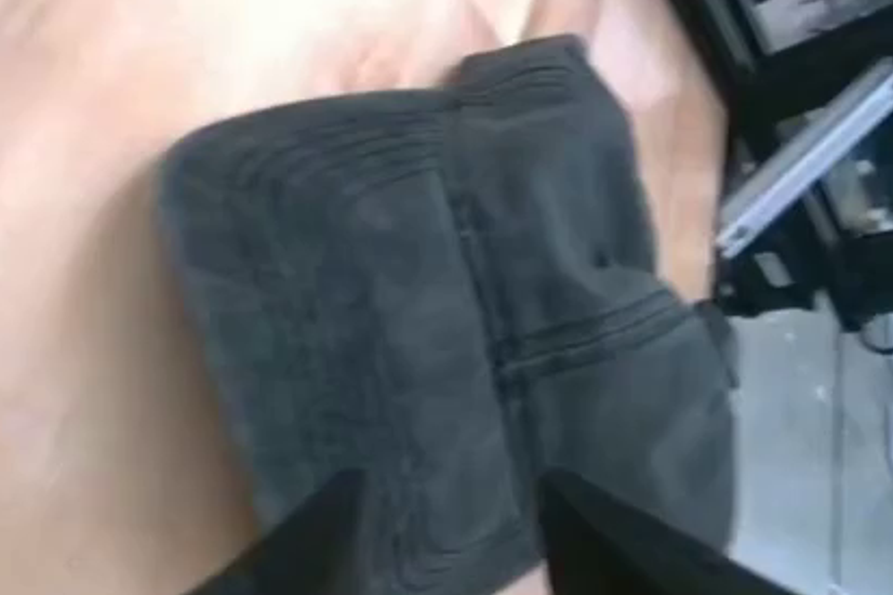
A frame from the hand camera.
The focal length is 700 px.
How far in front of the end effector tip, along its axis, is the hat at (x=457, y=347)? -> Approximately 6.2cm
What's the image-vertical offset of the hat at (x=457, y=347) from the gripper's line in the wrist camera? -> 0.7cm up
